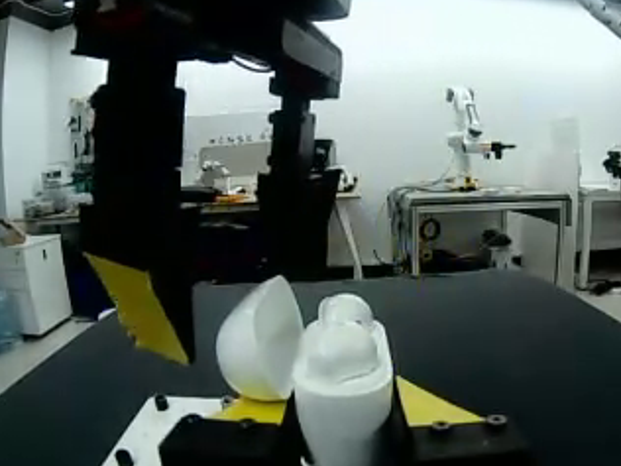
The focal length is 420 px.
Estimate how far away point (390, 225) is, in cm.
300.9
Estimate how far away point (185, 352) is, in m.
0.107
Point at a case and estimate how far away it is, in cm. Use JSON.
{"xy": [342, 398], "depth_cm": 8.3}
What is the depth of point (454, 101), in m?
2.698
